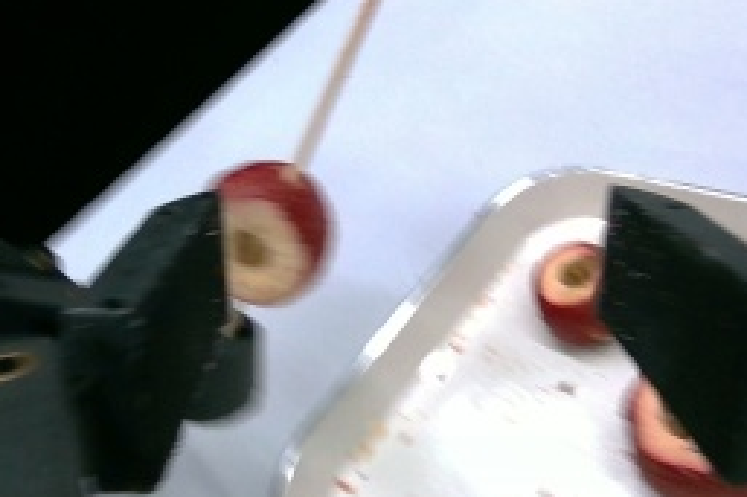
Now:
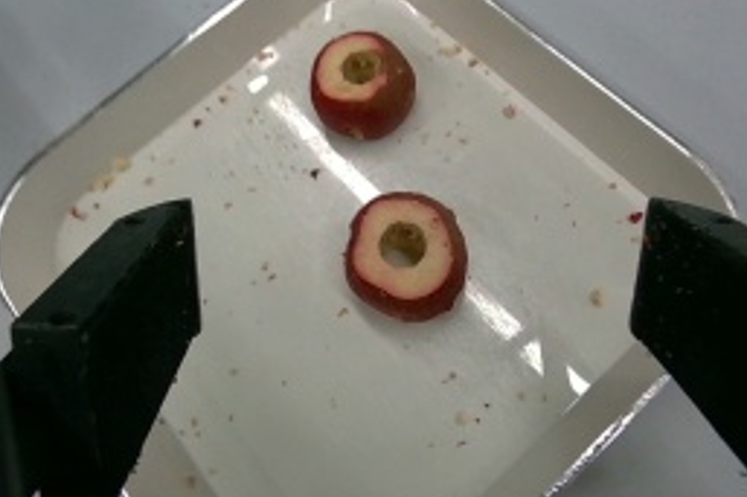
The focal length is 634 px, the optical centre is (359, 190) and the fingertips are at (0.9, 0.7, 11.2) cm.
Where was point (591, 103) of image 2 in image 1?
out of view
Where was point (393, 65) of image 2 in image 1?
[604, 261]
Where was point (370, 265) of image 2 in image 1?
[664, 445]
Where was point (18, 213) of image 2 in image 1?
[298, 489]
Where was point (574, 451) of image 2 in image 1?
out of view
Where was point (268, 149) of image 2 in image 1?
[514, 380]
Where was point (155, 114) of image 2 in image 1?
[401, 379]
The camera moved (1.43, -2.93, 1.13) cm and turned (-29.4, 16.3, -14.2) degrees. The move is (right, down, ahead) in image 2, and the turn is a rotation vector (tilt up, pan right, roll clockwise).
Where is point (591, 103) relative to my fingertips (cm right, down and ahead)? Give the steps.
Same point in image 1: out of view, so can't triangulate
Depth ≈ 16.2 cm
Right of the camera = (x - centre x) · depth / focal length = (591 - 359) · 16.2 / 634 = 5.9 cm
Down from the camera = (y - centre y) · depth / focal length = (103 - 190) · 16.2 / 634 = -2.2 cm
Offset = (right, down, depth) - fingertips = (5.9, -2.2, 16.2) - (0.9, 0.7, 11.2) = (5.0, -2.9, 5.0) cm
Would the fingertips close on that exact spot? no
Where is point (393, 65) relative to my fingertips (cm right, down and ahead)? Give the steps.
Same point in image 1: (604, 261)
Lens distortion: small
Without the rotation = (604, 261) rotated by (29.4, -16.3, 14.2) degrees = (436, -34)
Disparity in y = -34 - 65 = -99 px
Pixels from centre = -34 - 190 = -224 px
Depth = (focal length · move down - pixels from centre · move ahead) / disparity = (634 · (-2.93) - (-224) · 1.13) / (-99) = (-1857.62 - (-253.12)) / (-99) = -1604.5 / (-99) = 16.2 cm
Right of the camera = (x - centre x) · depth / focal length = (393 - 359) · 16.2 / 634 = 0.9 cm
Down from the camera = (y - centre y) · depth / focal length = (65 - 190) · 16.2 / 634 = -3.2 cm
Offset = (right, down, depth) - fingertips = (0.9, -3.2, 16.2) - (0.9, 0.7, 11.2) = (0.0, -3.9, 5.0) cm
Would the fingertips close on that exact spot? no
